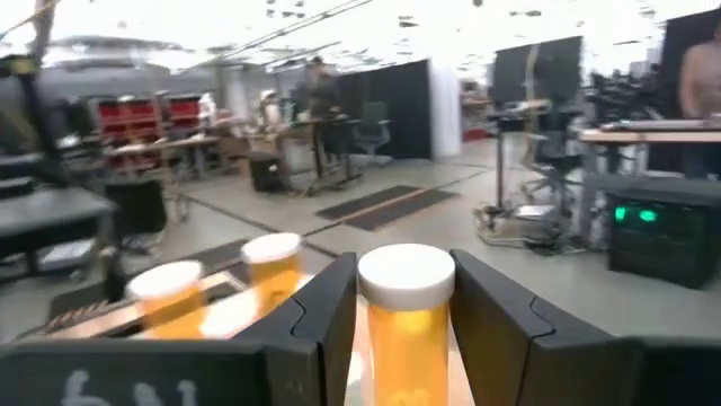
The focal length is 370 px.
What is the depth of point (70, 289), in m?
2.560
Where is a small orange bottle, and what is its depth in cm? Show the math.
Position in the image: (407, 321)
Edge pixels: (368, 324), (447, 324)
Apparent size = 447 - 368 = 79 px
Real size ~ 2.1 cm
Distance from the camera = focal length * real size / apparent size = 370 * 2.1 / 79 = 9.8 cm
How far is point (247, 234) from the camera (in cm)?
347.5
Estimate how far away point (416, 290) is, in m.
0.087
